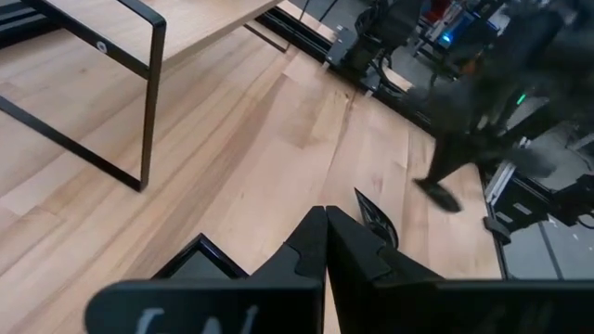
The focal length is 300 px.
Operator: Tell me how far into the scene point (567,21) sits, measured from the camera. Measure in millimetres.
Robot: 261 mm
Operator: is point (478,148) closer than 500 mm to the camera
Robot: yep
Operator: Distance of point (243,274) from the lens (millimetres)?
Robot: 282 mm
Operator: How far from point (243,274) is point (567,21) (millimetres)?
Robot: 368 mm
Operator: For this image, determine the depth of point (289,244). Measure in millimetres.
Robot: 75 mm
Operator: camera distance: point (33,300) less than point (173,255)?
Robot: yep
